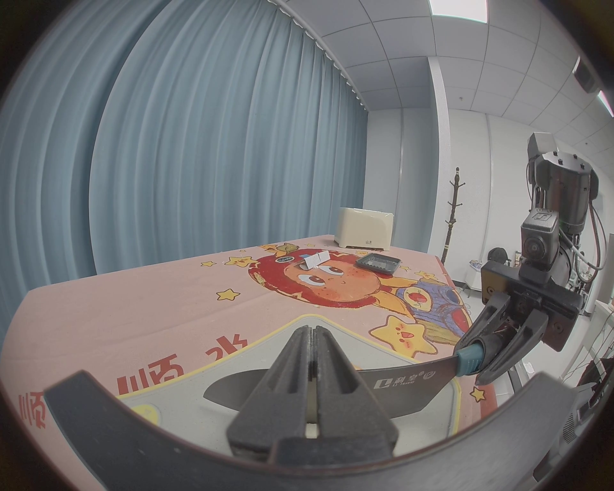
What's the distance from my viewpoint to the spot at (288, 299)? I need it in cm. 25.5 centimetres
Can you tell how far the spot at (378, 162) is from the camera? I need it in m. 2.521 metres
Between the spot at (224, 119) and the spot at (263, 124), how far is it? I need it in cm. 30.2 centimetres
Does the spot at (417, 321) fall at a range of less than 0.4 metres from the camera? yes
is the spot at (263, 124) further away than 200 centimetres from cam no
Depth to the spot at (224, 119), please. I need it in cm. 76.6 centimetres
